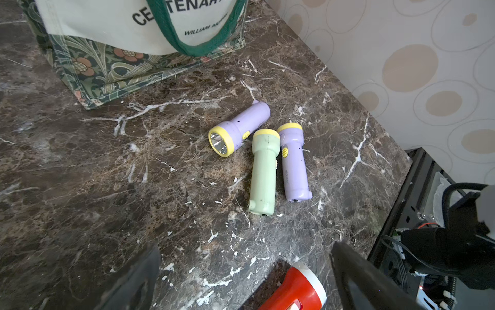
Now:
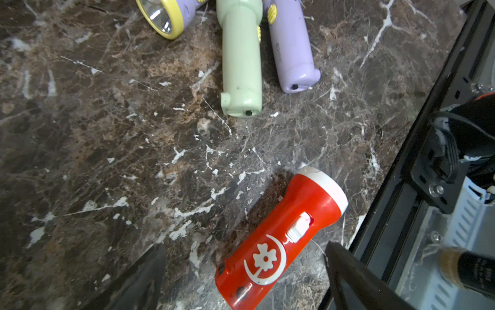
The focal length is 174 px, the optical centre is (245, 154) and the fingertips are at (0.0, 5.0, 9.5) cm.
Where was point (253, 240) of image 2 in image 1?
out of view
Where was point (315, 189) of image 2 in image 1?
[305, 282]
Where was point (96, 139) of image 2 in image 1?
[163, 216]
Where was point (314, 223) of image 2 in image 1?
[303, 308]
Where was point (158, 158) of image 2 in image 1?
[200, 236]
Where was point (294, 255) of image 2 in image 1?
out of view
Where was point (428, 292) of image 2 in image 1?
out of view
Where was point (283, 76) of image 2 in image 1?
[288, 192]
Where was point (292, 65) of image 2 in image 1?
[295, 188]
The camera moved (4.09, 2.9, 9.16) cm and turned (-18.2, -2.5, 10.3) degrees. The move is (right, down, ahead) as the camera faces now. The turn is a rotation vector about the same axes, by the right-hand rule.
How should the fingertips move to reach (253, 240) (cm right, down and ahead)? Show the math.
Same point in image 1: out of view, so can't triangulate
Estimated depth ≈ 13.5 cm
Right of the camera ≈ 0.6 cm
Down from the camera ≈ 6.2 cm
Offset = (right, down, depth) − fingertips = (0.6, 6.2, 13.5) − (0.0, 5.0, 9.5) = (0.6, 1.2, 4.0) cm
Would the fingertips close on that exact spot? no
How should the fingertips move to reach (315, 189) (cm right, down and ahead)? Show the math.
Same point in image 1: (305, 282)
Lens distortion: small, but non-square pixels can throw off triangulation
Estimated depth ≈ 13.5 cm
Right of the camera ≈ 5.5 cm
Down from the camera ≈ 2.5 cm
Offset = (right, down, depth) − fingertips = (5.5, 2.5, 13.5) − (0.0, 5.0, 9.5) = (5.5, -2.5, 4.0) cm
Would the fingertips close on that exact spot? no
